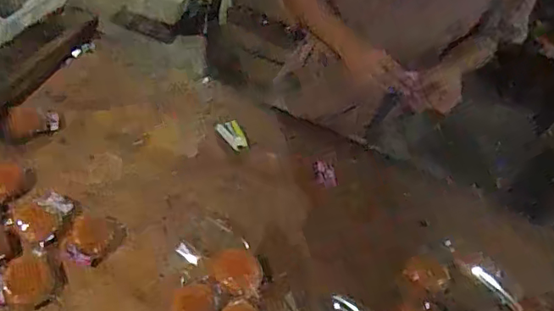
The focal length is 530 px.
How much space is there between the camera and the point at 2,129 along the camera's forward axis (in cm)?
99.5

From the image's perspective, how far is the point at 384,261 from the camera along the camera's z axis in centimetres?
120.3

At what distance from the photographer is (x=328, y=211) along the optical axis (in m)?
1.179

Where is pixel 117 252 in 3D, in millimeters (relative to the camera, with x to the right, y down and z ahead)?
(-299, 181, 969)

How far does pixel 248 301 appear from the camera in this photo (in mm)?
951

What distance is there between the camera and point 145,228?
1045 millimetres

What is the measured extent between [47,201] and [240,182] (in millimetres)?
408

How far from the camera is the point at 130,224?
1037 mm

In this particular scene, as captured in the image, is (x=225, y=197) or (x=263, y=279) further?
(x=225, y=197)

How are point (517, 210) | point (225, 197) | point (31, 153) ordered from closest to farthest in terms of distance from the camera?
1. point (31, 153)
2. point (225, 197)
3. point (517, 210)

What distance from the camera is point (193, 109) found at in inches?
49.87

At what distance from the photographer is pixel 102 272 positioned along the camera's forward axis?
927 mm

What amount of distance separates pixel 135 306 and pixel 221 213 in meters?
0.279

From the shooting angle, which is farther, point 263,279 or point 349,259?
point 349,259

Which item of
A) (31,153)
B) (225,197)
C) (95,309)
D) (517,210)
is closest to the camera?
(95,309)

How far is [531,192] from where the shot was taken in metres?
1.306

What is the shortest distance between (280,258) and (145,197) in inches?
13.08

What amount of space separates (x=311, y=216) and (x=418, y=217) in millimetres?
237

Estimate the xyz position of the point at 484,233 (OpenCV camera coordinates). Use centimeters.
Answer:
(47.5, 17.7, 131.4)

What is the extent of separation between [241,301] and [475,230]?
0.626 metres

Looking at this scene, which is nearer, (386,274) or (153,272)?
(153,272)

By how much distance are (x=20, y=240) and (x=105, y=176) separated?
22.0cm

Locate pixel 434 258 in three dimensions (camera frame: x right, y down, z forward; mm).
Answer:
(338, 223, 1227)
